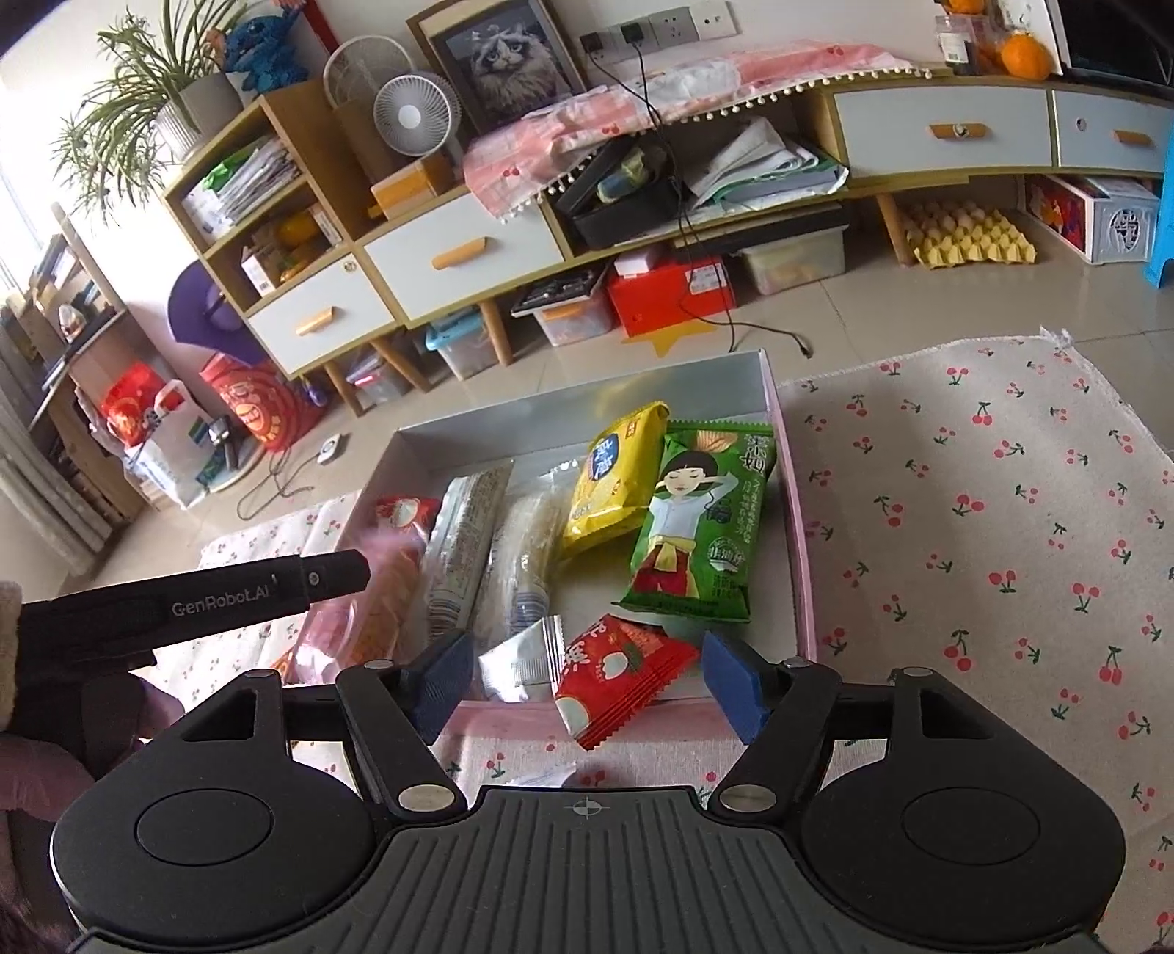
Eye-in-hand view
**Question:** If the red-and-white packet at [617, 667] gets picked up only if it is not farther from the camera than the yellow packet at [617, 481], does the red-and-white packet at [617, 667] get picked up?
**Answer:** yes

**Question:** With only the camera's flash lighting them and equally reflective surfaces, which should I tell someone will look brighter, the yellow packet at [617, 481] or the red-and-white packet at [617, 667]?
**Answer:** the red-and-white packet

